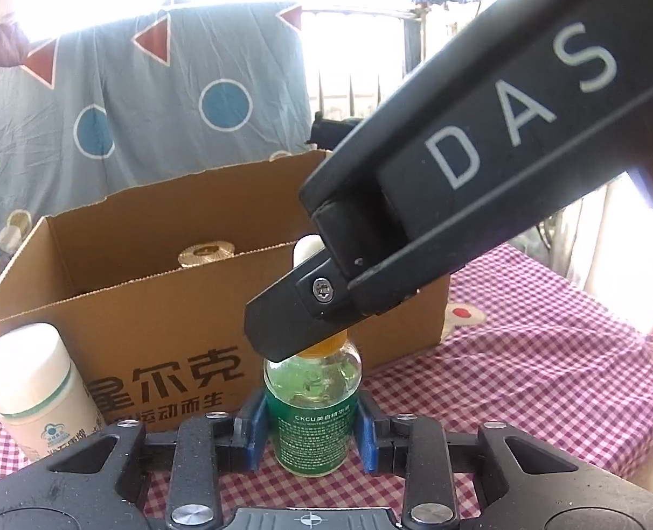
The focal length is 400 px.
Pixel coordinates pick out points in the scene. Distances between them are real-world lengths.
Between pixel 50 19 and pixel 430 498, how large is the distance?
180.0 centimetres

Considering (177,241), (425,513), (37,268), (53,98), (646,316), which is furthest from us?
(53,98)

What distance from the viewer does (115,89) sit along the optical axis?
1.213m

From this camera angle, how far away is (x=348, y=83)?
163.4 centimetres

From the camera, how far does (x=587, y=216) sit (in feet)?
3.305

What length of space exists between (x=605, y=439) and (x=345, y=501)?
6.55 inches

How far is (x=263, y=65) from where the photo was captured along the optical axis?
1.416 m

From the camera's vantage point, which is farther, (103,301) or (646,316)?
(646,316)

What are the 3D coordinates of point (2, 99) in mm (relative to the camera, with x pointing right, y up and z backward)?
(-1145, 639, -1017)

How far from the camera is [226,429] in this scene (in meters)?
0.102

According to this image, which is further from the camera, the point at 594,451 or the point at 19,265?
the point at 19,265

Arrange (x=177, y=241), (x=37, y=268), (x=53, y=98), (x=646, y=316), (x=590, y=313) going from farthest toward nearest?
1. (x=53, y=98)
2. (x=646, y=316)
3. (x=177, y=241)
4. (x=590, y=313)
5. (x=37, y=268)

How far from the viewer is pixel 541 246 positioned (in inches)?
48.02

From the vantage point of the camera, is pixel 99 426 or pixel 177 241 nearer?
pixel 99 426

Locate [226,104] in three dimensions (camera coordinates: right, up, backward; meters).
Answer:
(-0.369, 0.614, -1.414)

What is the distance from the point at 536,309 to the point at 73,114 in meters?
1.498

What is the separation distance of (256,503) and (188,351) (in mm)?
89

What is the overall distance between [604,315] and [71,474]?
390 millimetres

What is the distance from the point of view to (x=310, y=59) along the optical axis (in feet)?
4.984

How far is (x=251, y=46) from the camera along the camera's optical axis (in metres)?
1.367

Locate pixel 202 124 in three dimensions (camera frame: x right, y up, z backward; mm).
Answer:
(-457, 536, -1405)

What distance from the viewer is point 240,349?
21.8cm

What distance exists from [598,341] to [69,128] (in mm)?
1562
